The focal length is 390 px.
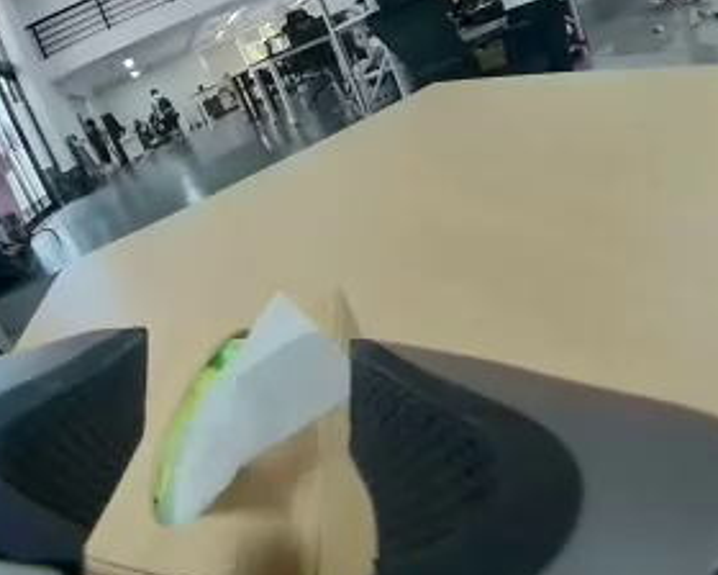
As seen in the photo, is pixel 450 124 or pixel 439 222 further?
pixel 450 124

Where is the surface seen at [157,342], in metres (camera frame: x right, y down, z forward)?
(-0.199, 0.066, 0.372)

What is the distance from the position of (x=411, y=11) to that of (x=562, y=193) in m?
1.91

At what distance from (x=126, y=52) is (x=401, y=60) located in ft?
10.70

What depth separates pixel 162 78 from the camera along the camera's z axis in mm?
3390

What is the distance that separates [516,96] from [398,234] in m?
0.40

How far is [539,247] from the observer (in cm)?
31.0

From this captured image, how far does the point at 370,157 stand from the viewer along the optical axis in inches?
24.87

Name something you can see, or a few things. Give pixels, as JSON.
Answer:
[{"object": "tissue box", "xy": [232, 550]}]

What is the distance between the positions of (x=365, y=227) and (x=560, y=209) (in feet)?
0.66

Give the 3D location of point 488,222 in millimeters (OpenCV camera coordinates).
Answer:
(121, -56, 364)

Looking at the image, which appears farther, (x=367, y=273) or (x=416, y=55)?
(x=416, y=55)

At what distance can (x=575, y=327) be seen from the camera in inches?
9.50

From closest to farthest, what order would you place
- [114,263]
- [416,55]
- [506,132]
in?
[506,132], [114,263], [416,55]

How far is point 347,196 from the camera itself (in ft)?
1.74

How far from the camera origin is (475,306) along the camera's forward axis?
0.947 feet

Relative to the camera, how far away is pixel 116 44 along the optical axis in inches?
115.92

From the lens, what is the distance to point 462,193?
16.62 inches
